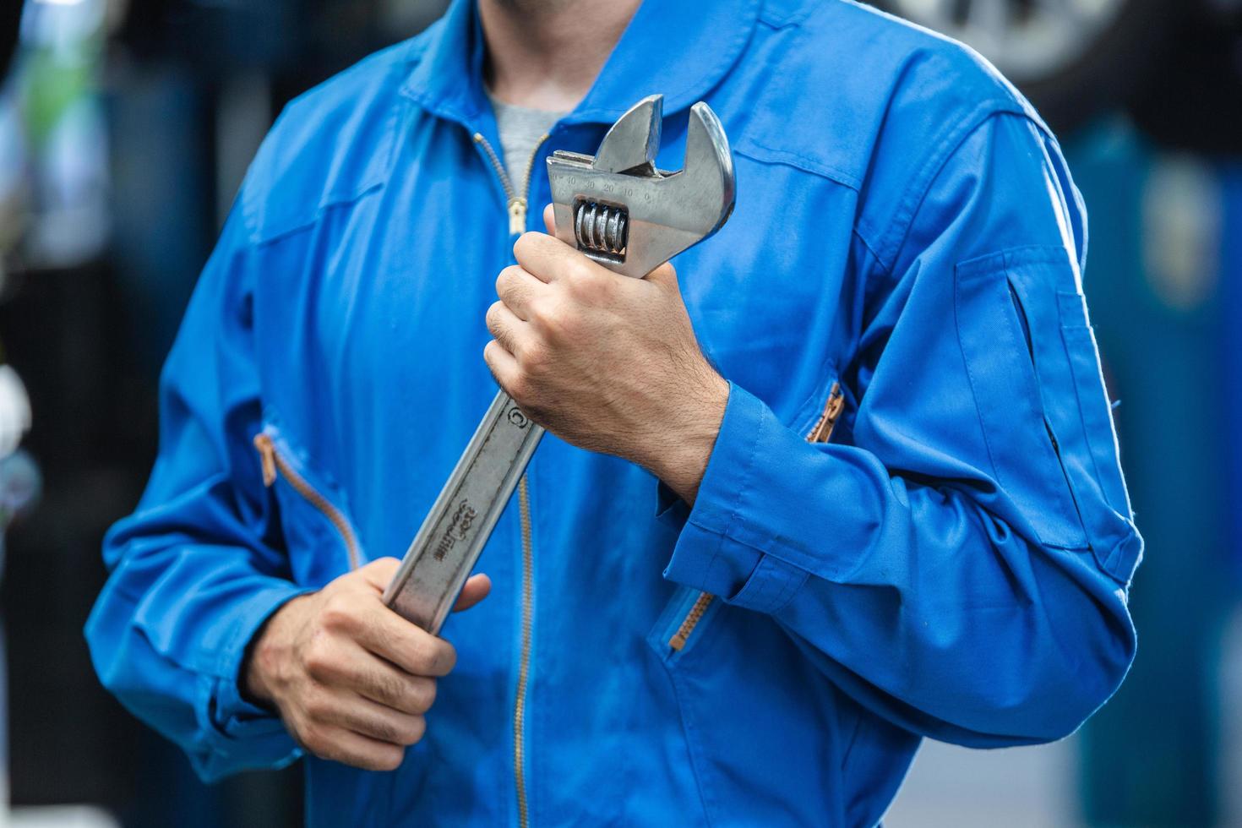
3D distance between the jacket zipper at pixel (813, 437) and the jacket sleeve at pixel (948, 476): 0.09 meters
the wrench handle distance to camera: 1.37 meters
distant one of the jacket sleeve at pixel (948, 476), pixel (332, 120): pixel (332, 120)
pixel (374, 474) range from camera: 1.48 meters
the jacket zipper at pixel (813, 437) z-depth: 1.37 meters
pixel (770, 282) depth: 1.37 meters
